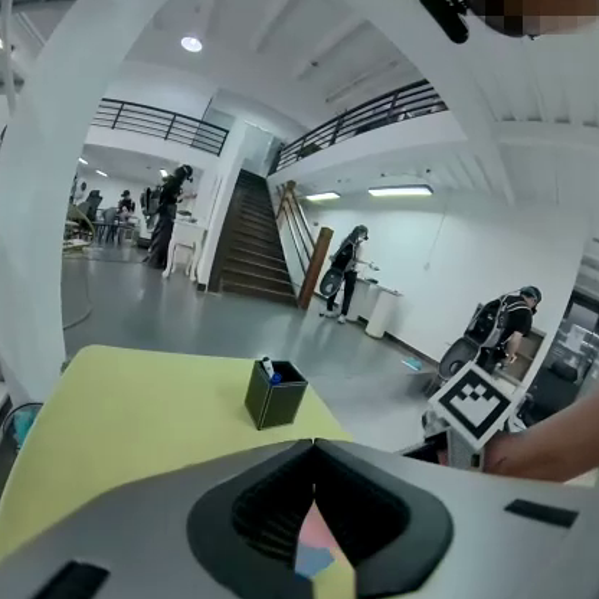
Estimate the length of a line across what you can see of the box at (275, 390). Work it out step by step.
True size ≈ 14.6 cm
Edges: (266, 427), (283, 360)
Size in pixels = sqrt((283 - 266)^2 + (427 - 360)^2) = 69 px
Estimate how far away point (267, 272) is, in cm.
330.7
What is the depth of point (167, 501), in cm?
6.7
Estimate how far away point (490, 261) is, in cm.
224.6
